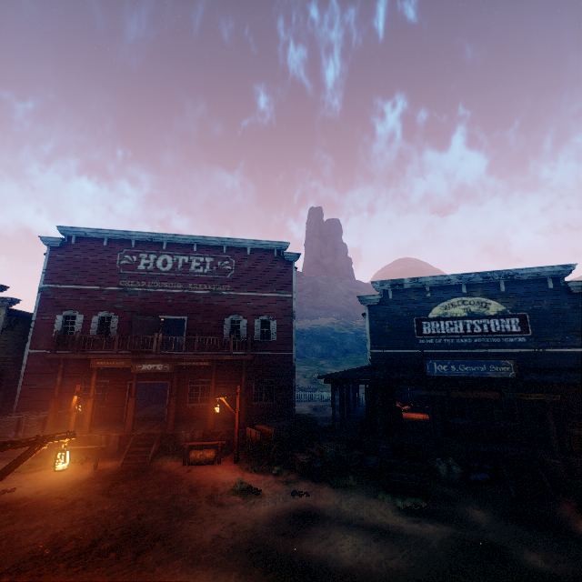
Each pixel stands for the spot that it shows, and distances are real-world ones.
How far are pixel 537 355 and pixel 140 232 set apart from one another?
76.6 ft

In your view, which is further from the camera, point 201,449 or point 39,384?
point 39,384

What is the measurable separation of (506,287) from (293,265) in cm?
1256

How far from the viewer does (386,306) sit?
1627 centimetres

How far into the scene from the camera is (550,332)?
13.5 meters

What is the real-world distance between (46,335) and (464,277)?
2393 cm

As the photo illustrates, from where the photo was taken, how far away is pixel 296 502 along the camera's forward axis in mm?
9625

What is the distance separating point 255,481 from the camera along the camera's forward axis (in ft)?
37.0

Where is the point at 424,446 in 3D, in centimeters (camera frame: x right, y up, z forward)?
(578, -676, 1262)

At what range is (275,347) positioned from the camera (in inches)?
771

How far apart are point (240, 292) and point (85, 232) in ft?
35.4

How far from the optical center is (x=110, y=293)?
1861 centimetres

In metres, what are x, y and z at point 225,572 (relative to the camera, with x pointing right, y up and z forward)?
(-1.46, -6.23, 6.44)

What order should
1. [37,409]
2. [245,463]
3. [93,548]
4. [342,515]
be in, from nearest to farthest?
[93,548] → [342,515] → [245,463] → [37,409]

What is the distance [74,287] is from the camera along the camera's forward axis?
1833cm

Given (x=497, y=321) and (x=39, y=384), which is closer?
(x=497, y=321)

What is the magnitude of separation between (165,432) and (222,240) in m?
12.2

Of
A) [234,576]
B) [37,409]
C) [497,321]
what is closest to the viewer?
[234,576]

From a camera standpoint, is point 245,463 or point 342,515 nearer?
point 342,515

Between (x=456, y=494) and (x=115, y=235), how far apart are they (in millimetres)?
22434

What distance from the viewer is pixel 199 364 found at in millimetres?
15539

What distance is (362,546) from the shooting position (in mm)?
7336

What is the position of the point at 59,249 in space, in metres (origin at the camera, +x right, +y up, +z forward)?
(-14.89, 2.66, 18.72)
